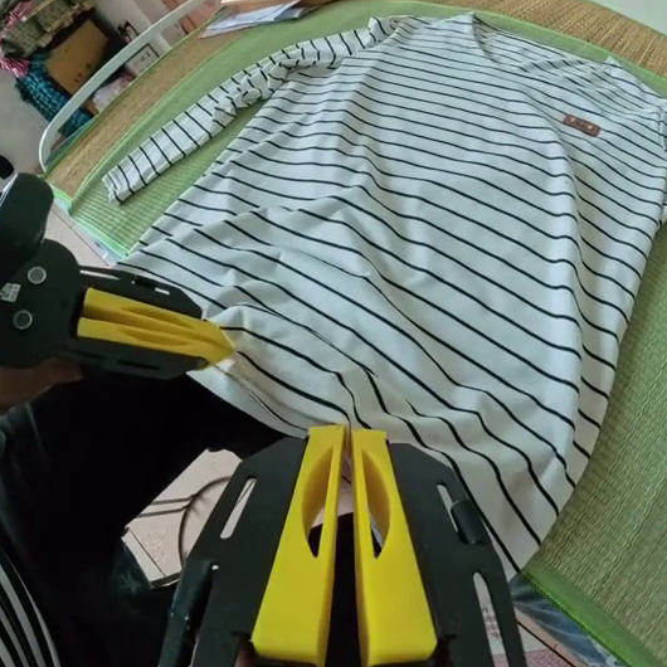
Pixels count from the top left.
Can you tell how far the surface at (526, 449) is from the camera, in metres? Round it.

0.34 m.

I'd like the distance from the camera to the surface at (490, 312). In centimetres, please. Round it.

The depth is 43 cm.

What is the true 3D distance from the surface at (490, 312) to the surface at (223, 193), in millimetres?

Around 514 mm.

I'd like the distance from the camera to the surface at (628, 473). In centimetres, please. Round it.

It's about 31 cm away.

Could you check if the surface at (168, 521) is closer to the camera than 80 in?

yes

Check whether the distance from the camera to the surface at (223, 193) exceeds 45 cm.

yes

